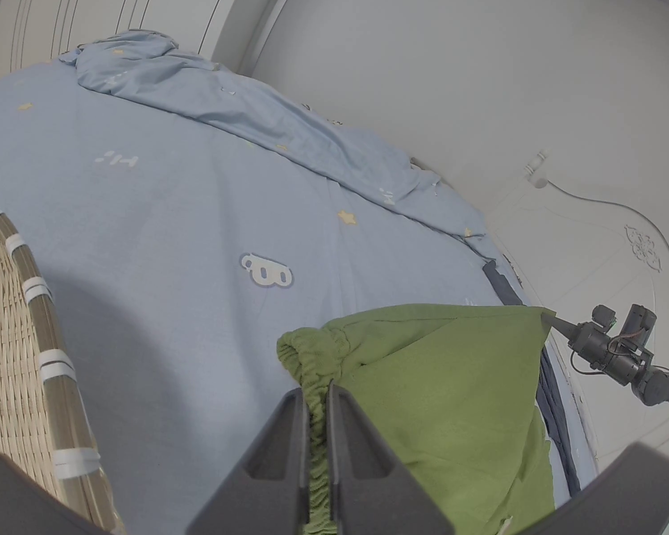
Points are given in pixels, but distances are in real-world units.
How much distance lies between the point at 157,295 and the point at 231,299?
56mm

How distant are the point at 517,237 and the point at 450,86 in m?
1.003

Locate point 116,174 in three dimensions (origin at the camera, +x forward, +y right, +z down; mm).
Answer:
(171, -227, -100)

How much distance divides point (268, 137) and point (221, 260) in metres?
0.305

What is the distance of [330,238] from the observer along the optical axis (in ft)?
0.977

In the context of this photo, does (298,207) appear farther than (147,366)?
Yes

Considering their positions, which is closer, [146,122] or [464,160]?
[146,122]

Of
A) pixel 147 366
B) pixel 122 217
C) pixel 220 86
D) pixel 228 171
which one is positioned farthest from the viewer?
pixel 220 86

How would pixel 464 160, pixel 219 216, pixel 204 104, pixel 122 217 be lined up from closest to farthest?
pixel 122 217 → pixel 219 216 → pixel 204 104 → pixel 464 160

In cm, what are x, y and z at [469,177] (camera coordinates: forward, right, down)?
(149.9, 99.0, -64.9)

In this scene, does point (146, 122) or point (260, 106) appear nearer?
point (146, 122)

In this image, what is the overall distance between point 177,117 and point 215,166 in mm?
169

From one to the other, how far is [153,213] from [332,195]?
0.911 ft

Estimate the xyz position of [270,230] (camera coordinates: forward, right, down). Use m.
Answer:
(0.246, -0.070, -0.042)

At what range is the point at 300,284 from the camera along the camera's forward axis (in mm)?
220

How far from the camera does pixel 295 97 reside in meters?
1.153

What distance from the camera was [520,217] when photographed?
3.315 feet

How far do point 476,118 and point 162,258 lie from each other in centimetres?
190.6

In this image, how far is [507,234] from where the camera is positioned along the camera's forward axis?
1063mm

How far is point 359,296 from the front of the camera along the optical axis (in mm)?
256

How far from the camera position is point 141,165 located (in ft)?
0.649

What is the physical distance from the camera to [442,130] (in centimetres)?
137.3

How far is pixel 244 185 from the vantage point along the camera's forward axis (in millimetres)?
272
